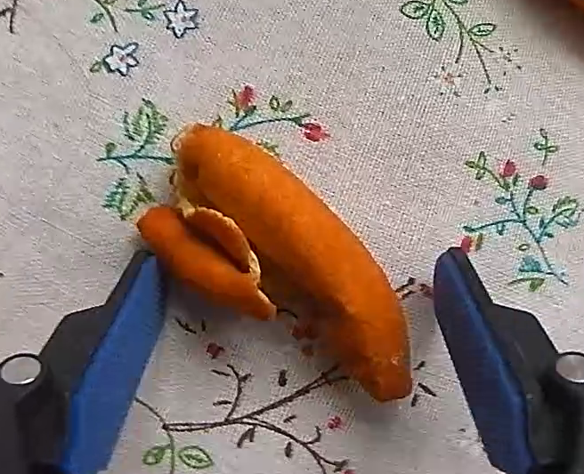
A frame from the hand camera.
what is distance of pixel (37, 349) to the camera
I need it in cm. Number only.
11.7

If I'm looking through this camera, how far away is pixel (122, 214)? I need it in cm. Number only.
12.1

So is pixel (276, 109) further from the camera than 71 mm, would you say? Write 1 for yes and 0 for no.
1

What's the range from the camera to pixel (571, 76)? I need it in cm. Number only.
13.7

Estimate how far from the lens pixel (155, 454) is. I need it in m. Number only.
0.119

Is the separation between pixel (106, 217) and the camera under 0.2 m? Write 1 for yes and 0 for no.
1

